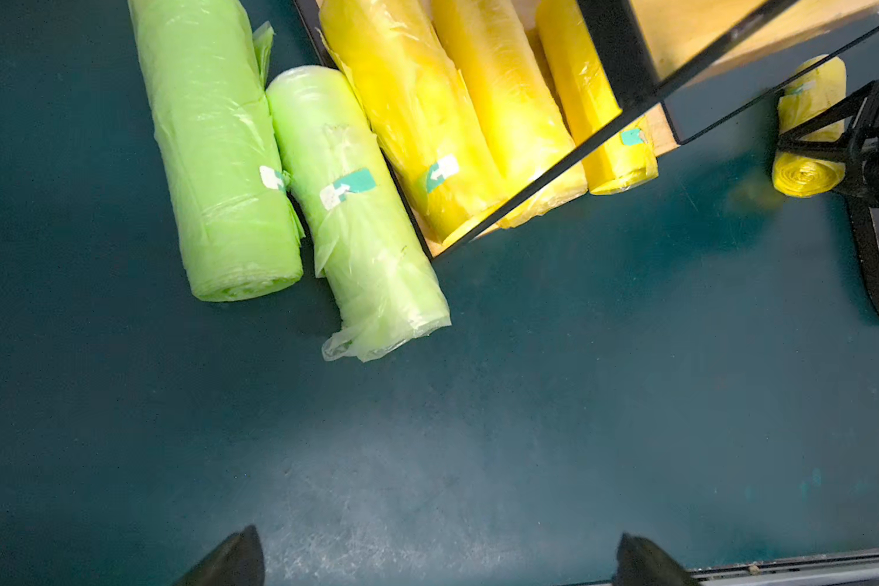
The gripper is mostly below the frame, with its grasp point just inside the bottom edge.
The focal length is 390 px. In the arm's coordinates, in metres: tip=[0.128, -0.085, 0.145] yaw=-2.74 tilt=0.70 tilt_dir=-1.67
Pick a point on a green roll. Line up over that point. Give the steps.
Green roll: at (370, 257)
Going straight down, the gripper lands at: (346, 463)
Offset right in the image: about 0.001 m
Offset up in the image: about 0.100 m
Image right, in the arm's axes = (cos(yaw), sin(yaw)) = (cos(-2.74), sin(-2.74)) = (-0.920, -0.391)
Image up, in the arm's axes = (-sin(yaw), cos(yaw)) = (0.391, -0.920)
Move = offset right * image right + offset up * image up = 0.001 * (-0.920, -0.391) + 0.100 * (0.391, -0.920) = (0.038, -0.092) m
Target = tip + move = (0.128, -0.085) + (0.038, -0.092) = (0.166, -0.177) m
Distance to move = sqrt(0.038^2 + (-0.092)^2) = 0.100 m
Already lined up (within 0.02 m)? 0.100 >= 0.02, so no
